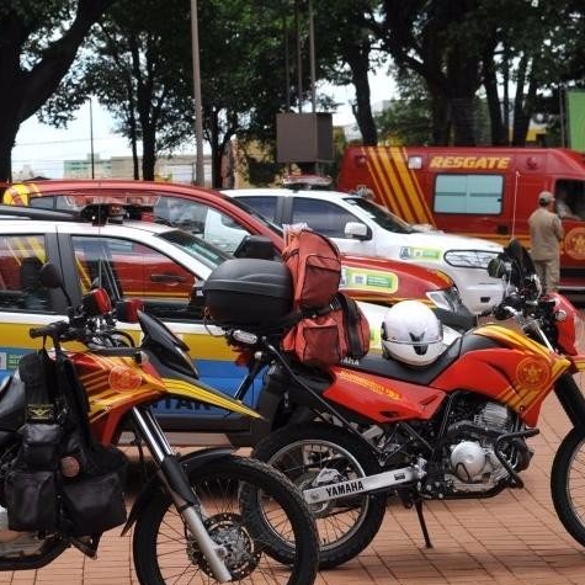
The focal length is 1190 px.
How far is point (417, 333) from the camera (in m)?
5.312
